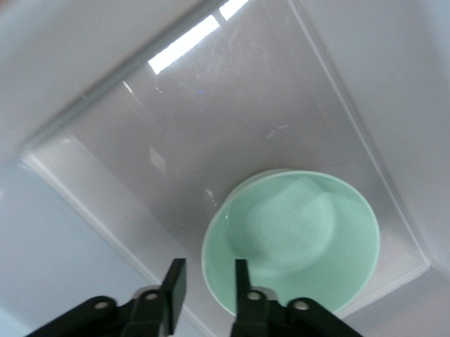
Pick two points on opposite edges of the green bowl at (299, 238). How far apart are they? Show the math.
Physical span ≈ 12.0 cm
Edges: (203, 243), (379, 240)
Span in the image = √((379 − 203)² + (243 − 240)²) = 176 px
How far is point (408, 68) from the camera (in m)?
0.194
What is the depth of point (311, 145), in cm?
20.6
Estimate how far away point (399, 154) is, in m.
0.215
